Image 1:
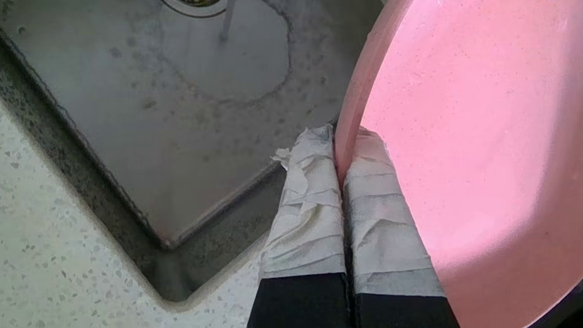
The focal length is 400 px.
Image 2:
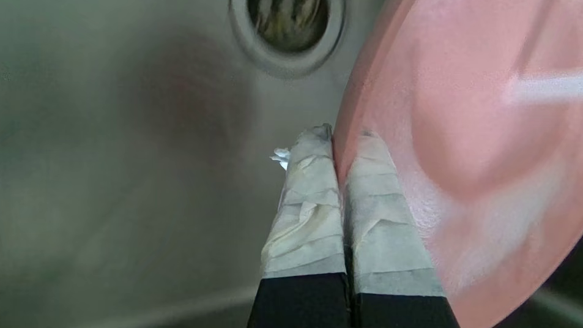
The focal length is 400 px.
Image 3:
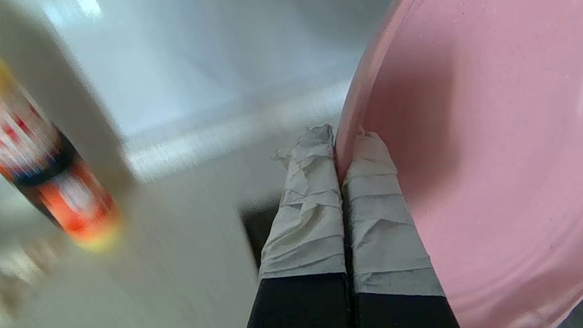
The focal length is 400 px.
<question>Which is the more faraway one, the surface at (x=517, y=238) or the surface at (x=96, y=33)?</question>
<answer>surface at (x=96, y=33)</answer>
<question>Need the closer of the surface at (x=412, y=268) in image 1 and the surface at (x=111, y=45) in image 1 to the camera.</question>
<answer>surface at (x=412, y=268) in image 1</answer>
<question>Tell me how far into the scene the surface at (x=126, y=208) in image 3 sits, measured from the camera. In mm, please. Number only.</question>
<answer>440</answer>
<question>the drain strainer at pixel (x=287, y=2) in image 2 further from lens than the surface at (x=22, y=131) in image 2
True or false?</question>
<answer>true</answer>
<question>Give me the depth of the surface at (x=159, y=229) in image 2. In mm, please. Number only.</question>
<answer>326</answer>
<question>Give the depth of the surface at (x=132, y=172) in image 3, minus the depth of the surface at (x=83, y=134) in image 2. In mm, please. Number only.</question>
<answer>180</answer>
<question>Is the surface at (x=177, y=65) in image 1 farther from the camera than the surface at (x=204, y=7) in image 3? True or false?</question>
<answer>true</answer>
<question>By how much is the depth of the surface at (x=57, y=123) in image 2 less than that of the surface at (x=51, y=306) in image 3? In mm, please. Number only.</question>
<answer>93</answer>
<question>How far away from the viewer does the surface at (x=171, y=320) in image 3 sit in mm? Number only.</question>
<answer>351</answer>
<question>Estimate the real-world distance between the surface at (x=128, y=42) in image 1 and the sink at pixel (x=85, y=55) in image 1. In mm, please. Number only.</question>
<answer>53</answer>
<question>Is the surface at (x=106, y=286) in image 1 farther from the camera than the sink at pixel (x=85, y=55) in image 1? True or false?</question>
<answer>false</answer>
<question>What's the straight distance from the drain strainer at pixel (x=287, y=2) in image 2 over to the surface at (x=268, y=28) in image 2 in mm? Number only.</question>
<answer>30</answer>
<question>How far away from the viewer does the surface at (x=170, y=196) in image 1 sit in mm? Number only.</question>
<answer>476</answer>
